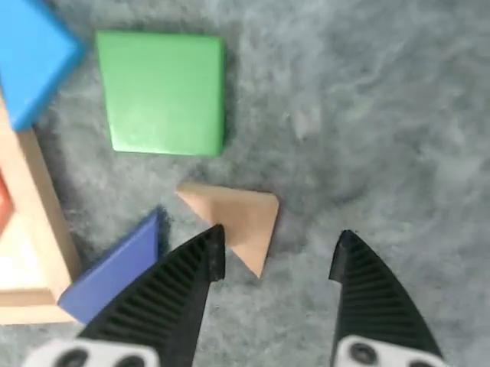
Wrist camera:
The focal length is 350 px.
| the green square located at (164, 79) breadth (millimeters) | 35 |
